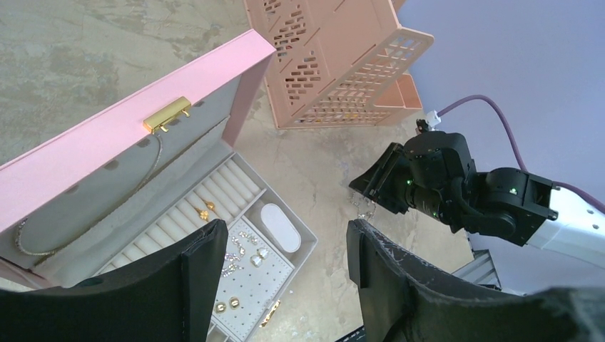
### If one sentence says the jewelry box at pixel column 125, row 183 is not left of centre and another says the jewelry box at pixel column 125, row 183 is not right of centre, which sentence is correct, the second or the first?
the second

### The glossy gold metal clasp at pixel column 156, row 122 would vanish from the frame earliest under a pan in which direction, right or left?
right

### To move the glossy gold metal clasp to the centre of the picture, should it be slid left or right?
right

